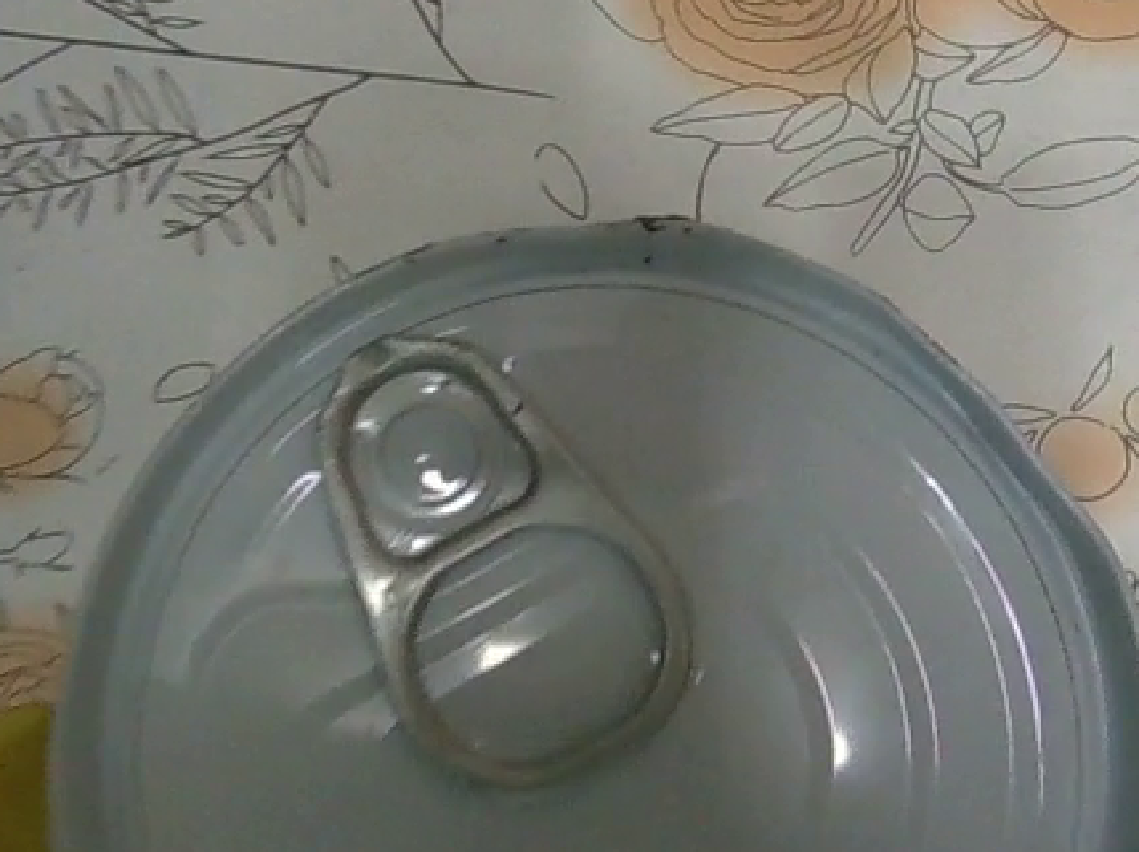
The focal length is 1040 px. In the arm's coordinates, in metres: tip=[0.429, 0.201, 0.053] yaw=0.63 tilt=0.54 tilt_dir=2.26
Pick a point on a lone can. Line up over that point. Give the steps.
Lone can: pixel (803, 601)
Spot straight below the gripper: (613, 752)
Gap right in the picture ≈ 0.014 m
Gap up in the picture ≈ 0.016 m
Picture right, in the arm's axes = (cos(yaw), sin(yaw)) = (cos(0.63), sin(0.63)) = (0.808, 0.589)
Picture up, in the arm's axes = (-sin(yaw), cos(yaw)) = (-0.589, 0.808)
Move = gap right × picture right + gap up × picture up = 0.014 × (0.808, 0.589) + 0.016 × (-0.589, 0.808) = (0.002, 0.021) m
Goal = tip + move = (0.429, 0.201) + (0.002, 0.021) = (0.431, 0.222) m
Distance to move = √(0.002² + 0.021²) = 0.021 m
Lined up already (within 0.02 m)? 0.021 ≥ 0.02, so no
